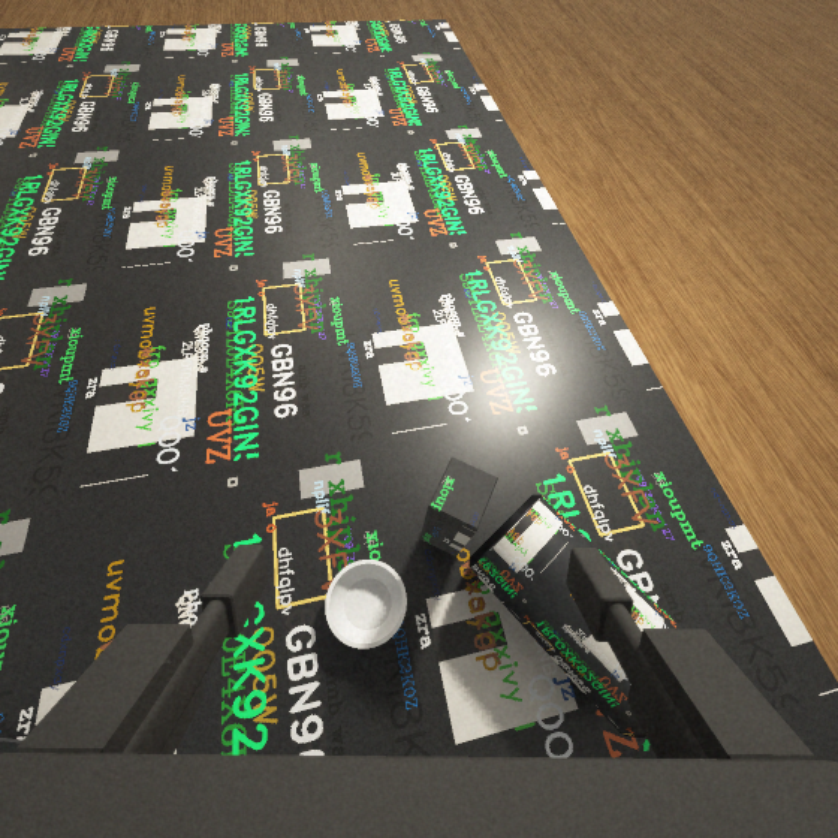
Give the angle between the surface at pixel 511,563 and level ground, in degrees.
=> Approximately 38 degrees
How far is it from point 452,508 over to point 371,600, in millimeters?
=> Approximately 104 mm
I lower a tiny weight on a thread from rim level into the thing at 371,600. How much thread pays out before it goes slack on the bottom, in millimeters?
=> Approximately 15 mm
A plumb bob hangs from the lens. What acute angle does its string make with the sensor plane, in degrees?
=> Approximately 62 degrees
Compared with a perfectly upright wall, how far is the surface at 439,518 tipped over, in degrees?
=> Approximately 1 degree
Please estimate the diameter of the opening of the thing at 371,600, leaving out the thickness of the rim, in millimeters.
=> Approximately 46 mm
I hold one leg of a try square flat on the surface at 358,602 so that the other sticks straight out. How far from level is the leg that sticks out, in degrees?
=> Approximately 90 degrees
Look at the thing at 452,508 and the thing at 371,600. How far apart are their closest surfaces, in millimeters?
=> Approximately 29 mm
